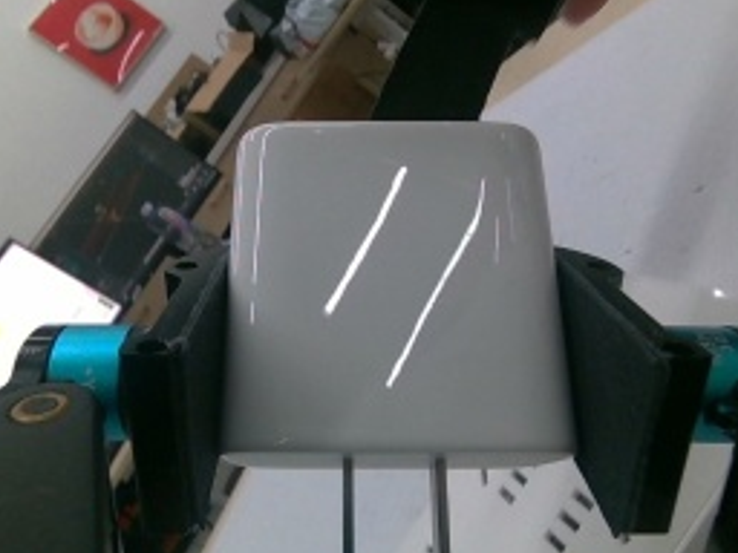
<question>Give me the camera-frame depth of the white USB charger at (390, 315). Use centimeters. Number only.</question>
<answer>8.0</answer>
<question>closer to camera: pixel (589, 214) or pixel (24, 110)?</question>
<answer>pixel (589, 214)</answer>
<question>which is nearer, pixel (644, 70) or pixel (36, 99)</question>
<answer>pixel (644, 70)</answer>
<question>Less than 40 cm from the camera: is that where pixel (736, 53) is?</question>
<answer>Yes.</answer>
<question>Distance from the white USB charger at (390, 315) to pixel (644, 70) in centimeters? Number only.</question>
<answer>30.2</answer>
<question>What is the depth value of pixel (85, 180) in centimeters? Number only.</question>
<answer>173.6</answer>
